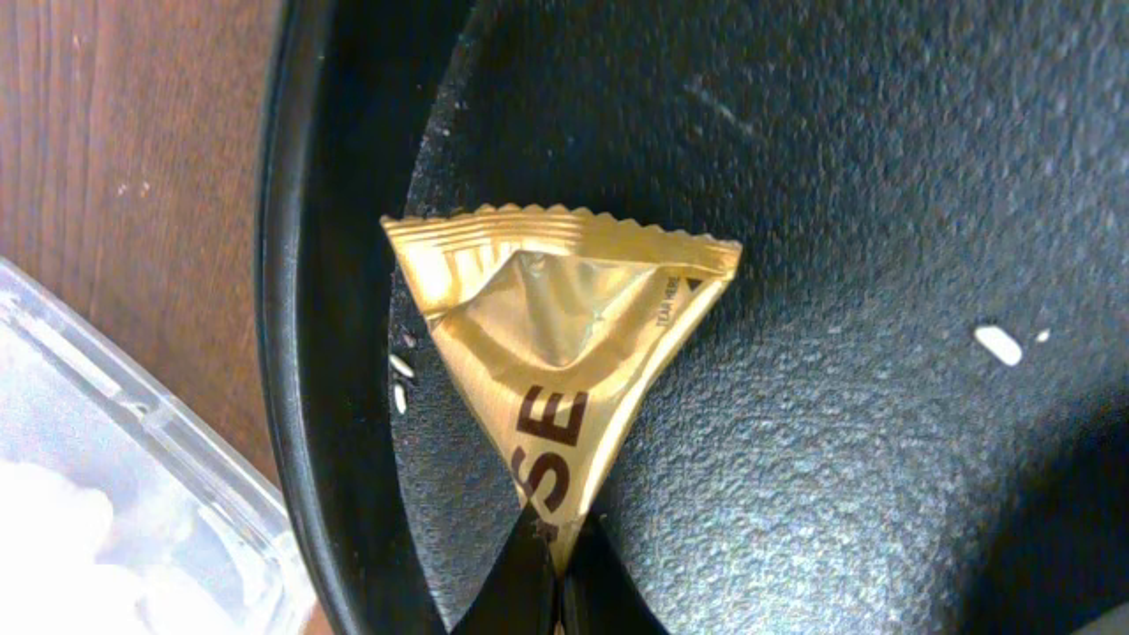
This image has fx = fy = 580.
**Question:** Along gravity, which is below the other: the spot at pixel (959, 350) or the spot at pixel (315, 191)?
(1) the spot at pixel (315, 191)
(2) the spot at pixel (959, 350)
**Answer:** 2

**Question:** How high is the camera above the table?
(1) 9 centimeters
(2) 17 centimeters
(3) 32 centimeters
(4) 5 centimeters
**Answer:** 1

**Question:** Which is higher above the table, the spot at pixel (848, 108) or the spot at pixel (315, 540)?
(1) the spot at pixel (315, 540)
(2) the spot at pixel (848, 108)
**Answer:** 1

